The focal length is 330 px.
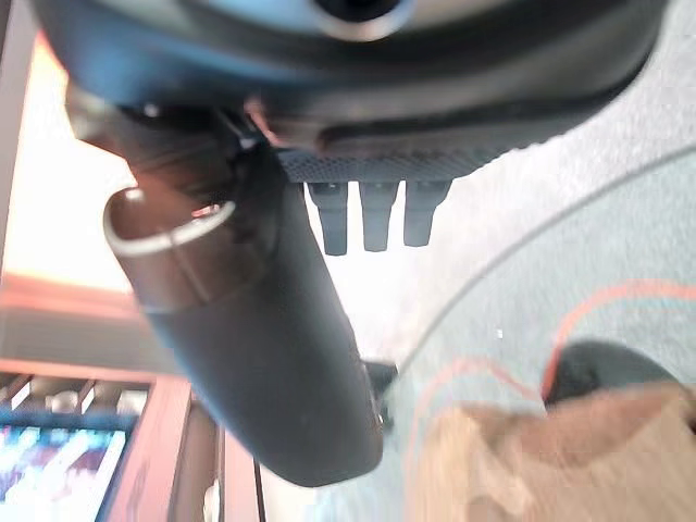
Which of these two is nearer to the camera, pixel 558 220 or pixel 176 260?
pixel 176 260

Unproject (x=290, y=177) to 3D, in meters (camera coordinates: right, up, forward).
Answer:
(-0.012, 0.019, 0.068)

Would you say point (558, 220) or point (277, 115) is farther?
point (558, 220)

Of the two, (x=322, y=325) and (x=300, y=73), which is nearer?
(x=300, y=73)

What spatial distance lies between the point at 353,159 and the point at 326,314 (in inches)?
1.24

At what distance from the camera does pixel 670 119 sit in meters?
0.461

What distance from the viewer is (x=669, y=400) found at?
0.404 feet

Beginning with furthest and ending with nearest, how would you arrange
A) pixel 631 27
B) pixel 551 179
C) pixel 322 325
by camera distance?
1. pixel 551 179
2. pixel 322 325
3. pixel 631 27

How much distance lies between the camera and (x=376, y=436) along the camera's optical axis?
9.3 cm

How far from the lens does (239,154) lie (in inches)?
2.06

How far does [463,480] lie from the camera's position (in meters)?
0.205

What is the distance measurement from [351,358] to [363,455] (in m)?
0.031

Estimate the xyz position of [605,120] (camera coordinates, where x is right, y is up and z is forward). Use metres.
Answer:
(0.441, 0.258, 0.554)

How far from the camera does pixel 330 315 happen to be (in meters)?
0.070

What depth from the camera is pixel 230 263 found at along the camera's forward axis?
0.052 metres

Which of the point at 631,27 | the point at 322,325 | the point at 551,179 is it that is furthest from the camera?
the point at 551,179

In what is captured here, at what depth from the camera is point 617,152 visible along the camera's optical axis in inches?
20.77

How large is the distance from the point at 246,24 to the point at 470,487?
0.794ft

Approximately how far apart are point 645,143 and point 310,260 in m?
0.655

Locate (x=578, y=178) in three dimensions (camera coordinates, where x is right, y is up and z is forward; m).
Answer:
(0.412, 0.165, 0.581)

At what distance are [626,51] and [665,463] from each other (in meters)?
0.146

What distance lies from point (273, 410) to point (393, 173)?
5.7 cm

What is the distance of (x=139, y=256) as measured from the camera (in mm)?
48
